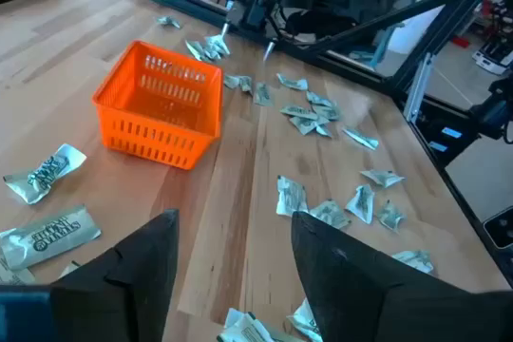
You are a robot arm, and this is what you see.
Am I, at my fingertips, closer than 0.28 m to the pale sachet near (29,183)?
Yes
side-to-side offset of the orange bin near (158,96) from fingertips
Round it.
From here, 8 cm to the left.
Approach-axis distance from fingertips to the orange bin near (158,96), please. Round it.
30 cm ahead.
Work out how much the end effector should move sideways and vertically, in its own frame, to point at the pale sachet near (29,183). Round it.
The gripper should go 15 cm to the left and 3 cm down.
